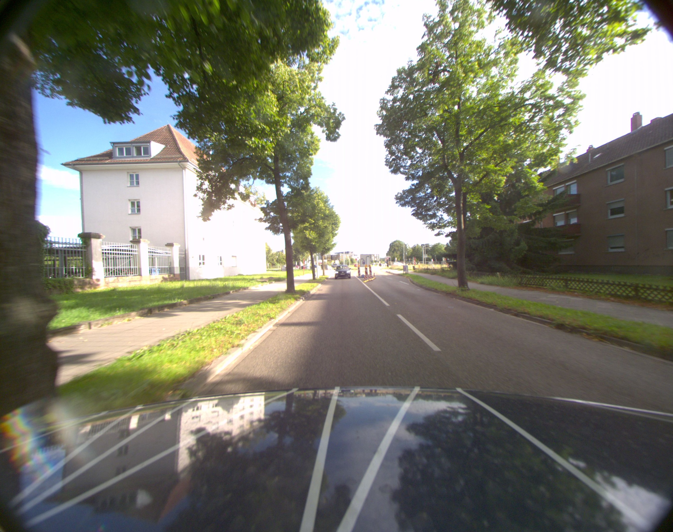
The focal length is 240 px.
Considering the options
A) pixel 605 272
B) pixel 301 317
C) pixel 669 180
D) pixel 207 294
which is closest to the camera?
pixel 301 317

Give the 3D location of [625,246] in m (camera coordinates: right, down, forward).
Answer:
(22.51, -1.71, 18.49)

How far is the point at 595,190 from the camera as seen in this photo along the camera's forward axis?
2062 cm

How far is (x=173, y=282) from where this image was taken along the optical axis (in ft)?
65.5

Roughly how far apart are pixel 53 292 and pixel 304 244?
1513 centimetres

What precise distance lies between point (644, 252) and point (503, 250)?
28.3ft

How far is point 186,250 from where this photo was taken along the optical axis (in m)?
23.2

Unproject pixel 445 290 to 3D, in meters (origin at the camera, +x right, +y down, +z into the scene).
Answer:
(6.03, 1.22, 13.18)

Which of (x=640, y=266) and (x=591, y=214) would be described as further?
(x=591, y=214)

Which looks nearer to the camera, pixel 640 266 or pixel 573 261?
pixel 640 266

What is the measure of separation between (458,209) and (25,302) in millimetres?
20158

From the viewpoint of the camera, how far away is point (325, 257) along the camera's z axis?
35321 mm

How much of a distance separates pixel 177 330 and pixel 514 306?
10.7m

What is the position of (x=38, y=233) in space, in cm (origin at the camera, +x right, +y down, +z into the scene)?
(-1443, -168, 1140)

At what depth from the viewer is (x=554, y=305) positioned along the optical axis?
28.2ft

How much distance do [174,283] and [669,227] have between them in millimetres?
36146

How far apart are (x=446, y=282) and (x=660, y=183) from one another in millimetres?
15444

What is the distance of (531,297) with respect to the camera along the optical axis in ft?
34.6

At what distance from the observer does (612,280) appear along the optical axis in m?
16.1

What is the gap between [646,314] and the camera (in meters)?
6.97

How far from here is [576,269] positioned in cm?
2247

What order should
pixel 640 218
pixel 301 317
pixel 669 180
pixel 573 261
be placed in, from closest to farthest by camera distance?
pixel 301 317
pixel 669 180
pixel 640 218
pixel 573 261
